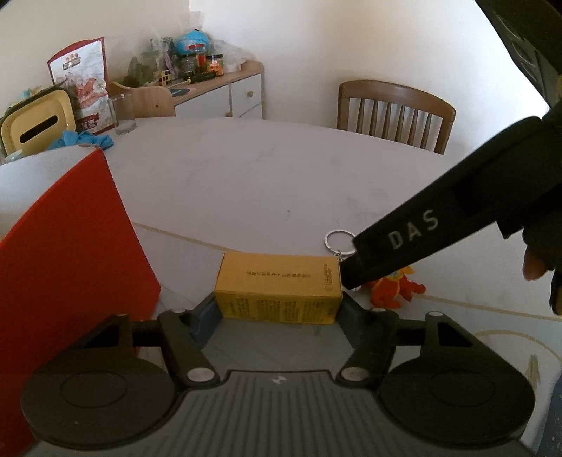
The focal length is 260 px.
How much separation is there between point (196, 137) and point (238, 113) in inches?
20.49

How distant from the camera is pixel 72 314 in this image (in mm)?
82

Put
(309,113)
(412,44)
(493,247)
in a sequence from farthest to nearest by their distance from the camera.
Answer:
1. (309,113)
2. (412,44)
3. (493,247)

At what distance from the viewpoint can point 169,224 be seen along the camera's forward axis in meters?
0.226

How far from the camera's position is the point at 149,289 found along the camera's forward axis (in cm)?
15.0

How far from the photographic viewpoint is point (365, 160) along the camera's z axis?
322mm

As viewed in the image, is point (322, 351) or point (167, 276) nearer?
point (322, 351)

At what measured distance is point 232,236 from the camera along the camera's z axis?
21.4 centimetres

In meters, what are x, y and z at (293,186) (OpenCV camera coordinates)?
(0.016, -0.050, 0.272)

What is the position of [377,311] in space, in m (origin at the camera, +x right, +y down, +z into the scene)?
(0.042, 0.033, 0.102)

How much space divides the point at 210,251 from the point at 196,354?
135mm

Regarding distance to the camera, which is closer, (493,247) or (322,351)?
(322,351)

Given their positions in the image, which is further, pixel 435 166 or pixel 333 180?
pixel 435 166

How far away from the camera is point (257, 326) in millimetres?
153

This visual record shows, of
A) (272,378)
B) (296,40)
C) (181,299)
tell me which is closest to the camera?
(272,378)

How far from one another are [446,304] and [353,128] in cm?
88.8

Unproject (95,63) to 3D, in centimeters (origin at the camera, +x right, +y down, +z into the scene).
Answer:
(-38.5, -35.8, 36.2)

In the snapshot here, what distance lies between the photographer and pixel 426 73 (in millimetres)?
739

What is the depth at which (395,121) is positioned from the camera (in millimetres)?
862

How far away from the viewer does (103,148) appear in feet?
1.234

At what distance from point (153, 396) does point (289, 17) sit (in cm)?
112.0

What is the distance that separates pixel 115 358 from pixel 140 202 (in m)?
0.229

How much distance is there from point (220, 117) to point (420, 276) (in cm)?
43.1
